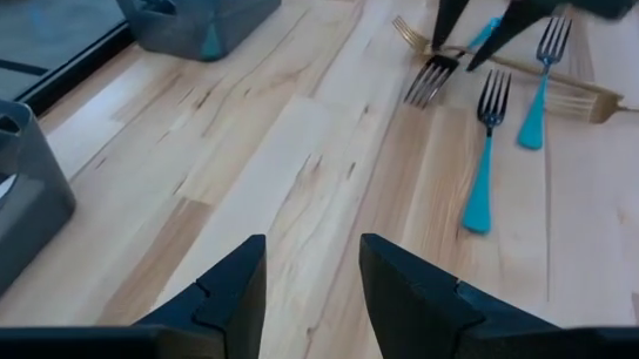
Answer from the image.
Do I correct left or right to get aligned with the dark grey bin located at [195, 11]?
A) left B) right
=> A
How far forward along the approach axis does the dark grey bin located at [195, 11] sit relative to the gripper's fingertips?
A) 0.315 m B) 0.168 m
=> A
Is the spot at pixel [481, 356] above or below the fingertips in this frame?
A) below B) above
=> A
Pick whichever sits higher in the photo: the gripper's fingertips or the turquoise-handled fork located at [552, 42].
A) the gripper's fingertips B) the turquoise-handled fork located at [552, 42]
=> B
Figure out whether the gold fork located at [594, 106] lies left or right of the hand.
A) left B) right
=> B
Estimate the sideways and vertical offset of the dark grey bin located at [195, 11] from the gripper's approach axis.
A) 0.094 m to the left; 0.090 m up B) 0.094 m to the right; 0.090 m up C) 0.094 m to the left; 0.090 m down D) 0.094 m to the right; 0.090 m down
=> A
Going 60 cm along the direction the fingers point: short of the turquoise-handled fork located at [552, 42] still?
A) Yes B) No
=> B
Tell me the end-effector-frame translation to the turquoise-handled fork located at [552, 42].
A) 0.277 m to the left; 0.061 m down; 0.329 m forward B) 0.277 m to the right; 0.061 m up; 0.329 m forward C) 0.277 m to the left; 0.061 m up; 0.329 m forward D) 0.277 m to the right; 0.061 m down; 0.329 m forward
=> B
